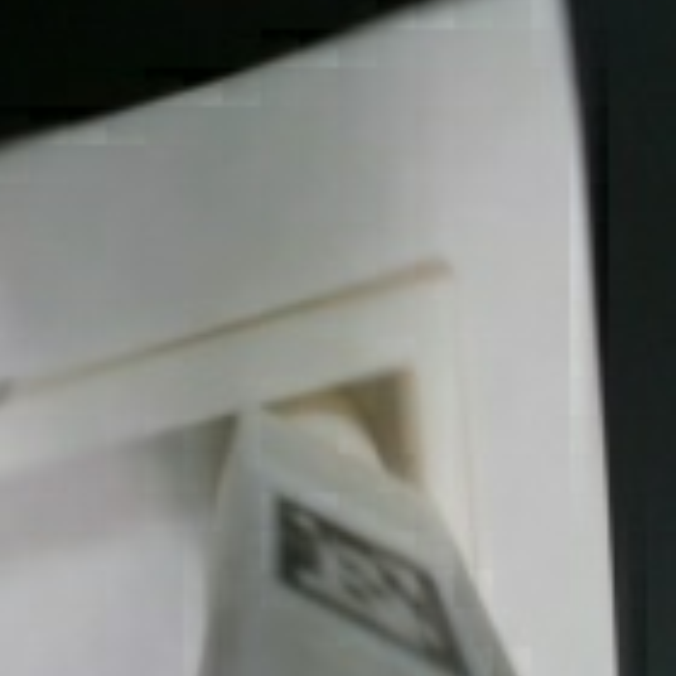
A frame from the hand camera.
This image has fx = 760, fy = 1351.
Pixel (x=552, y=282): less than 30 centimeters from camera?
Yes
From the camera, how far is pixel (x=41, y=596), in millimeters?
~136 millimeters
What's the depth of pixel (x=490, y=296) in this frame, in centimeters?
~11.7 centimeters
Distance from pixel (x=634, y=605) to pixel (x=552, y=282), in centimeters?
~5.4 centimeters
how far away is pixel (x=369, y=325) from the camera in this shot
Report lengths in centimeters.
~11.5 centimeters
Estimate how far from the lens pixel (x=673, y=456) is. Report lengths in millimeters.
~152 millimeters
